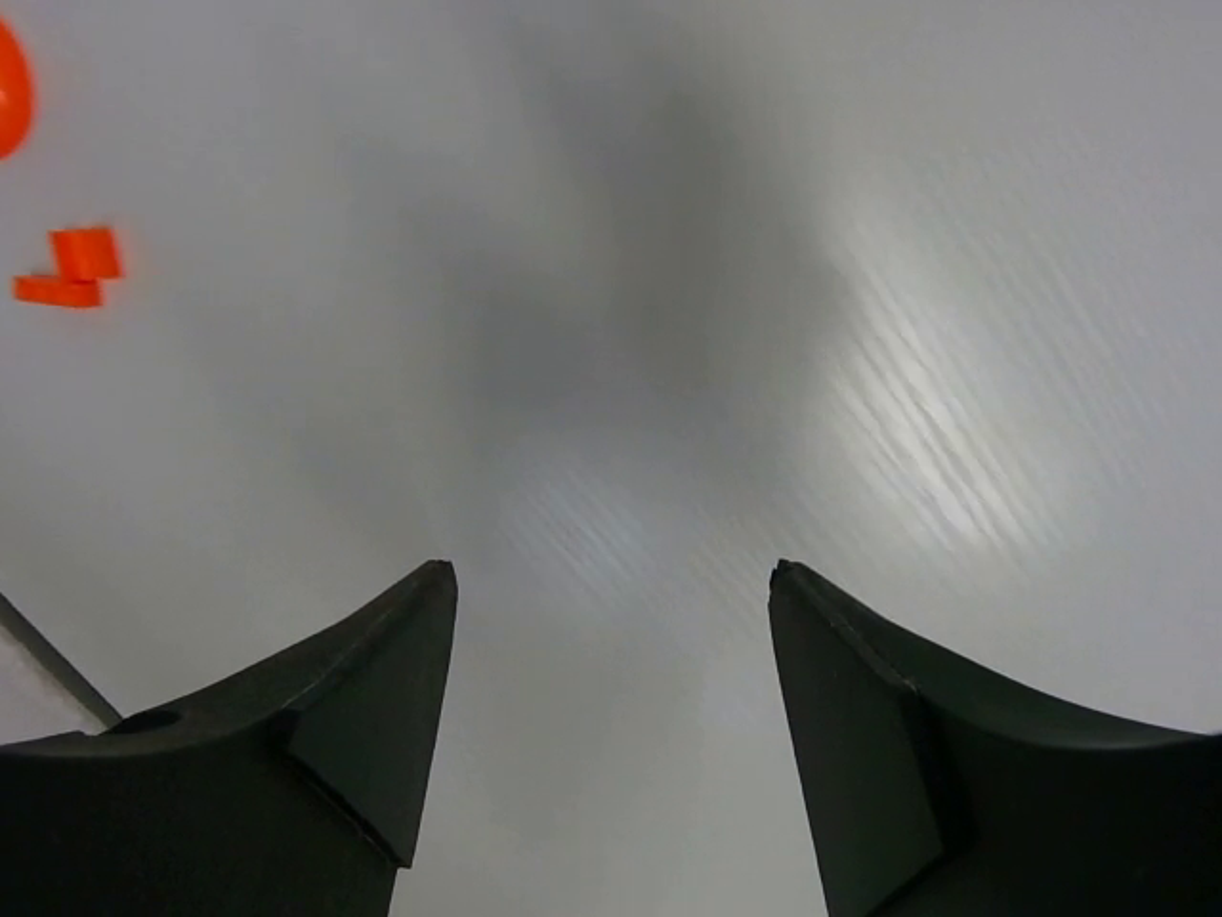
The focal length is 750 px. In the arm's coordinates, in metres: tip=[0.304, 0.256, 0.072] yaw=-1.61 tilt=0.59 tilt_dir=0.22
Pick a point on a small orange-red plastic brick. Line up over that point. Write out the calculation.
Small orange-red plastic brick: at (48, 291)
Going straight down, the gripper lands at: (661, 459)
Gap right in the image: about -0.197 m
Gap up in the image: about 0.051 m
Image right, in the arm's axes = (cos(yaw), sin(yaw)) = (cos(-1.61), sin(-1.61)) = (-0.039, -0.999)
Image up, in the arm's axes = (-sin(yaw), cos(yaw)) = (0.999, -0.039)
Move = gap right * image right + gap up * image up = -0.197 * (-0.039, -0.999) + 0.051 * (0.999, -0.039) = (0.059, 0.195) m
Goal = tip + move = (0.304, 0.256) + (0.059, 0.195) = (0.363, 0.451) m
Length of the move = sqrt(0.059^2 + 0.195^2) = 0.204 m
Lined up to begin with (within 0.02 m)? 0.204 >= 0.02, so no
